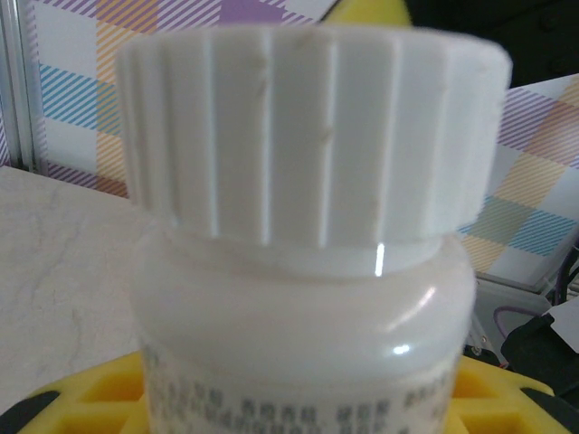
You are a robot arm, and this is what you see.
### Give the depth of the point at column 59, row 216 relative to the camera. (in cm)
51.8

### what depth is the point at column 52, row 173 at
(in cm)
65.5

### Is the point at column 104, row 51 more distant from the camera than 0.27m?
Yes

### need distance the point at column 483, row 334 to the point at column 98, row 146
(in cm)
72.4

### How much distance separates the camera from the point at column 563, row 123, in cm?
55.0

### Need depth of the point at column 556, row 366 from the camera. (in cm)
34.7

